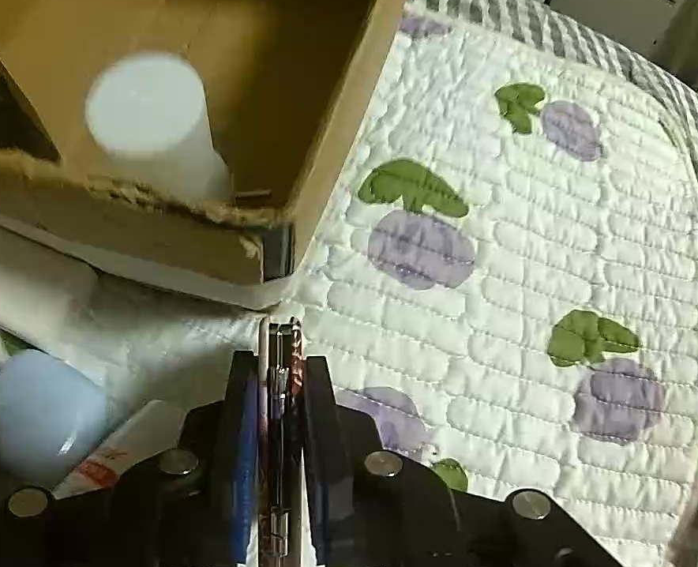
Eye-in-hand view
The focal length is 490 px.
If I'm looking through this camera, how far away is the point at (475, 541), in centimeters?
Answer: Roughly 7.0cm
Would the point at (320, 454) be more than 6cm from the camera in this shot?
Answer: Yes
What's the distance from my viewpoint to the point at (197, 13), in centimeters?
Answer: Roughly 23.1cm
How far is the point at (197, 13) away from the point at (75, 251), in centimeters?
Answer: Roughly 16.0cm
